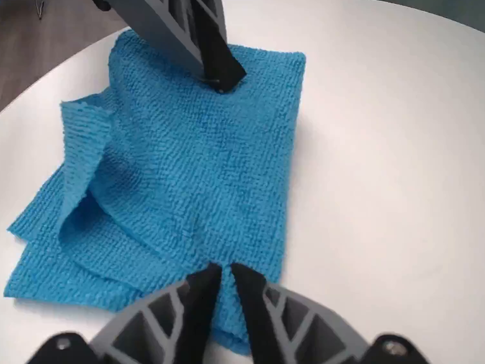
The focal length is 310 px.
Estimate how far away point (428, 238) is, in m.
0.146
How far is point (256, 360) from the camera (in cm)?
8.9
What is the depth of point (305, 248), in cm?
13.5
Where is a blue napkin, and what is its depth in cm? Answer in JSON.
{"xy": [170, 183], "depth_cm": 13.2}
